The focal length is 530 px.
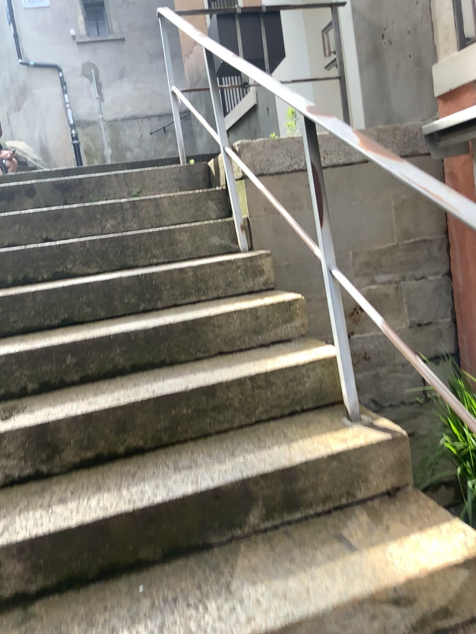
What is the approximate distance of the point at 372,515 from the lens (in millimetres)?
1407

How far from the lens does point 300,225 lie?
2.61 meters

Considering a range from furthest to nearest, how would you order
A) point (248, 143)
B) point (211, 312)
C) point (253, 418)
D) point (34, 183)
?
point (34, 183), point (248, 143), point (211, 312), point (253, 418)

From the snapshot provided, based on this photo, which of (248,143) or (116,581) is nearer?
(116,581)

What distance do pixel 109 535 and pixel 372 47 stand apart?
3066mm

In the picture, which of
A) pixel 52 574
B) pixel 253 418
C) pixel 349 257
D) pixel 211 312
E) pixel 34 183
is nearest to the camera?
pixel 52 574

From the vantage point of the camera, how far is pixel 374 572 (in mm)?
1182

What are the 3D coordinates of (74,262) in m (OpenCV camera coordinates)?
(-0.72, -0.21, 2.33)

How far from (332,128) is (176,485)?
3.23ft

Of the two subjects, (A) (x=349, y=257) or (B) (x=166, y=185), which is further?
(B) (x=166, y=185)

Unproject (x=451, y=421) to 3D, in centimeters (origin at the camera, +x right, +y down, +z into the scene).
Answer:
(75, 39, 184)

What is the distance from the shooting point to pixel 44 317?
2.05 m

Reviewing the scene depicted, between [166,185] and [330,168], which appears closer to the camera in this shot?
[330,168]

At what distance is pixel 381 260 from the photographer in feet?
9.10

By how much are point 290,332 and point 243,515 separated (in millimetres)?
828

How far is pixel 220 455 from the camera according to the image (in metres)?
1.49

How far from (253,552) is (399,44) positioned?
2.75 metres

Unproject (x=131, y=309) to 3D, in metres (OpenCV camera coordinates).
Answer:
(-0.43, 0.00, 2.12)

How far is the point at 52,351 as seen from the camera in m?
1.80

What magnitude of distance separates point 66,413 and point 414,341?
2.03 metres

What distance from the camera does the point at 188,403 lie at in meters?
1.62

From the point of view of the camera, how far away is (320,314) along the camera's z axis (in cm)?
262

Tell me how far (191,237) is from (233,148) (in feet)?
1.56
